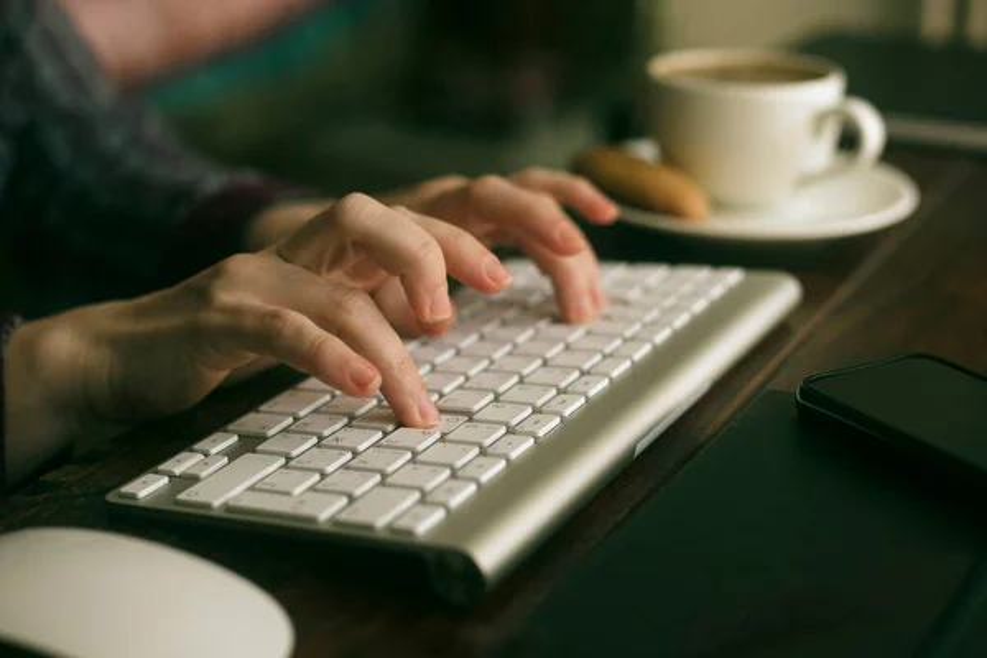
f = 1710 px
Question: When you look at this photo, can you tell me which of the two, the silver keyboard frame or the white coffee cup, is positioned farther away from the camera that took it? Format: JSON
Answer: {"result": "white coffee cup"}

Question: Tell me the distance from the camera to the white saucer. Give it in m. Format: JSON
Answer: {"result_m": 0.864}

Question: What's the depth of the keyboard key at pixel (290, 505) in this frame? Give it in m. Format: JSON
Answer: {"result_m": 0.536}

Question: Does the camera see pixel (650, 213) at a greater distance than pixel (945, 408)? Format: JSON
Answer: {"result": true}

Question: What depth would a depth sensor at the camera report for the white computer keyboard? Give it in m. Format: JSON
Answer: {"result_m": 0.596}

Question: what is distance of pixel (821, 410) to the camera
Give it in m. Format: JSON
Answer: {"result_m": 0.578}

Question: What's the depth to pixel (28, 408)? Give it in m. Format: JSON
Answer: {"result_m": 0.700}

